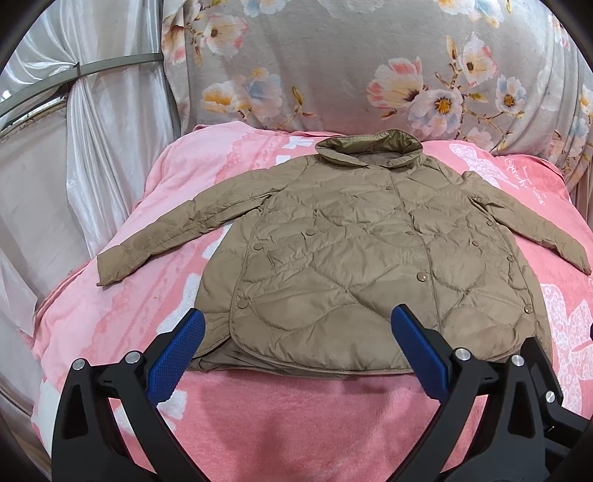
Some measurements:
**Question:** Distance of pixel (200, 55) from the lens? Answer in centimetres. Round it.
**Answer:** I'd estimate 52 centimetres.

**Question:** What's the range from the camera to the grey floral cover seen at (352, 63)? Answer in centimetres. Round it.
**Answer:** 49 centimetres.

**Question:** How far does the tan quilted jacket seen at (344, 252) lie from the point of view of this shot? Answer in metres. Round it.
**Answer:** Around 0.28 metres.

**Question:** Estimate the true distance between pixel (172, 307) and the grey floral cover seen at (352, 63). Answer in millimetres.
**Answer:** About 715 millimetres, straight-line.

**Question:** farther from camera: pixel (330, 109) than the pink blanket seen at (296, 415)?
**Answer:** yes

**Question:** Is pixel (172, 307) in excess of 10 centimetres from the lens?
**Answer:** yes

